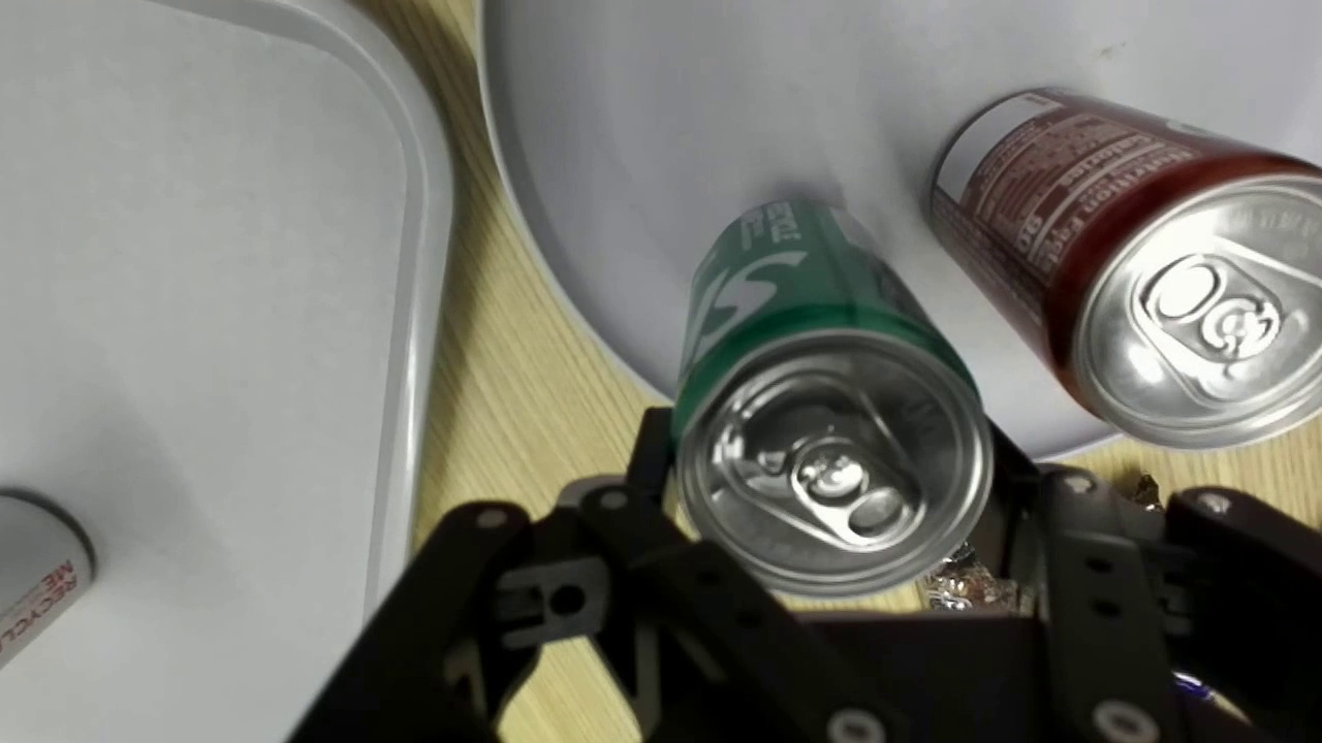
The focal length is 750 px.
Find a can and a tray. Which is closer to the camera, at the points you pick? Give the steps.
Can: at (1127, 223), depth ≈ 13.3 cm
Tray: at (227, 184), depth ≈ 24.6 cm
Depths: 13.3 < 24.6
Closer: can
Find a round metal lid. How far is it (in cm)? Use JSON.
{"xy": [1200, 321], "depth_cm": 13.6}
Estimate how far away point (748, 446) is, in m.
0.14
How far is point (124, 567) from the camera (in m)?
0.32
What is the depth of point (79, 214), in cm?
25.4
